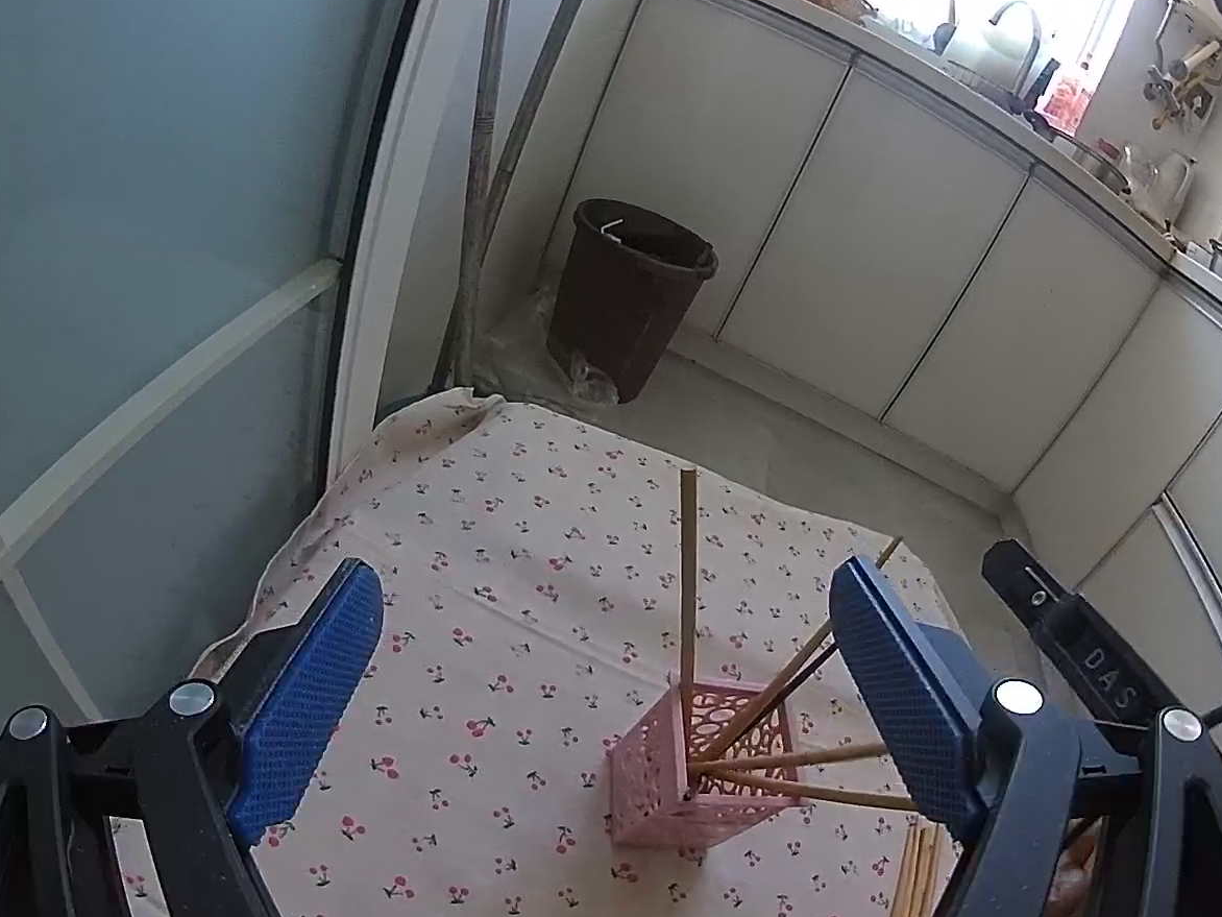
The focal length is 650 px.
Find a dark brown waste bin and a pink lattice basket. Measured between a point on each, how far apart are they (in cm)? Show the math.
Dark brown waste bin: at (636, 270), depth ≈ 99.1 cm
Pink lattice basket: at (653, 812), depth ≈ 28.5 cm
Offset in the image plane ≈ 41.5 cm
Depth offset = 99.1 - 28.5 = 70.6 cm
Straight-line distance = √(offset in the image plane² + depth offset²) = √(41.5² + 70.6²) = 81.9 cm
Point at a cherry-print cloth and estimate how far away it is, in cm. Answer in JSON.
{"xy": [450, 883], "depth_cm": 26.7}
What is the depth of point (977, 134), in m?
0.979
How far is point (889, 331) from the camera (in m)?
1.213
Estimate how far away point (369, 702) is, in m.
0.339
